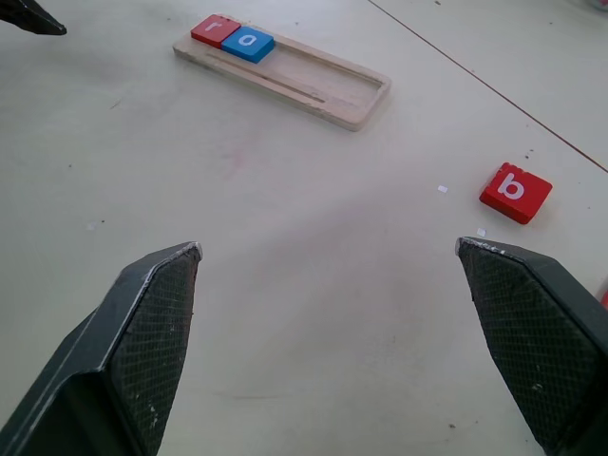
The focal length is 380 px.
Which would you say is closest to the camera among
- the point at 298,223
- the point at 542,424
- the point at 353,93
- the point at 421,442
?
the point at 542,424

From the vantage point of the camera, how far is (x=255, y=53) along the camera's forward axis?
0.29m

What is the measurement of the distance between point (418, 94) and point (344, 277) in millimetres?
163

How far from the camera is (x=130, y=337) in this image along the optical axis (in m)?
0.06

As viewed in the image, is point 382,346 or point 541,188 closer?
point 382,346

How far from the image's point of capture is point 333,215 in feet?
0.71

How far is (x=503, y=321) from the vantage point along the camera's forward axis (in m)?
0.08

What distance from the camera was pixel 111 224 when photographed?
0.714ft

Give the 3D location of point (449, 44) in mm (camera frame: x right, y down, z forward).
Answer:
(126, -153, 311)

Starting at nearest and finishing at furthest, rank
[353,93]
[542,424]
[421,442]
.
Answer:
[542,424] → [421,442] → [353,93]

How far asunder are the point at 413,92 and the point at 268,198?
0.14 m

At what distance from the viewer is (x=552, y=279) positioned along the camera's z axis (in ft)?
0.23

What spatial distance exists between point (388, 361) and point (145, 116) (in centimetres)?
22.7

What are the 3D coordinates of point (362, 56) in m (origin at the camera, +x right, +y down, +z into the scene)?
(0.051, -0.138, 0.303)

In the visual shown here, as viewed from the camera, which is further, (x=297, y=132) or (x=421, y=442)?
(x=297, y=132)

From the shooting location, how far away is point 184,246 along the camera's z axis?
9.4cm

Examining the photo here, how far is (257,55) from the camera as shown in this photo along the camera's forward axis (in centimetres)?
29.5

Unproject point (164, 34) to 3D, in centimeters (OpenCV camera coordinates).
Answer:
(-11.6, -16.7, 32.4)

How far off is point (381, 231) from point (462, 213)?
2.04 inches

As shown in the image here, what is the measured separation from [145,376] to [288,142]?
205 mm

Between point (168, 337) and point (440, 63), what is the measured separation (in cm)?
30.2

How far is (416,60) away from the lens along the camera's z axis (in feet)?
0.98

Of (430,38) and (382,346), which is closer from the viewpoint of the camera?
(382,346)
